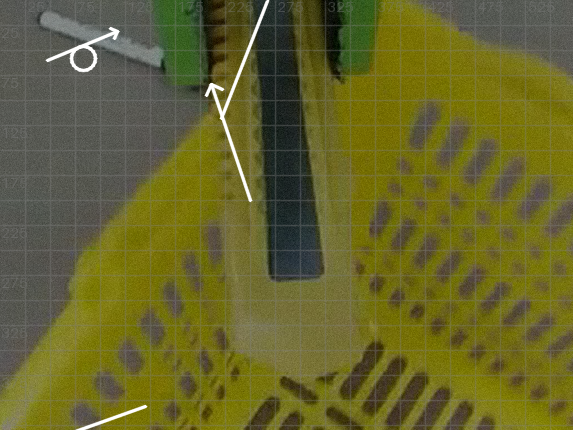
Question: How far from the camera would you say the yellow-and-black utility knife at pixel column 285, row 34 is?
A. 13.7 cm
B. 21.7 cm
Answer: A

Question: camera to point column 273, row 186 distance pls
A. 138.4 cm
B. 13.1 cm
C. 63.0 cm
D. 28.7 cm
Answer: B

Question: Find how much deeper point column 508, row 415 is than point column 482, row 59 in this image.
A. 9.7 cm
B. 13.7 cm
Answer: B

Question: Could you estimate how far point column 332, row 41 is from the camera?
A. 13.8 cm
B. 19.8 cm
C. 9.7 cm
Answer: A

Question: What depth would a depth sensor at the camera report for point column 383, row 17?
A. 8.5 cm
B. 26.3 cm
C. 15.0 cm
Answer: B

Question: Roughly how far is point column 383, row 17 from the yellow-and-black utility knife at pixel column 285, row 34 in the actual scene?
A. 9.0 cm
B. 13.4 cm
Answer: B

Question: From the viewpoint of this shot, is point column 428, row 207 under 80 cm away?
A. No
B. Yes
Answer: B

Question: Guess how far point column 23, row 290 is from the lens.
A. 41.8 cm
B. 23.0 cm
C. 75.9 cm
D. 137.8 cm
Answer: A

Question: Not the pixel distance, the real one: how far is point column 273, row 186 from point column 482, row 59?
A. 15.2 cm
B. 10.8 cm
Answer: A

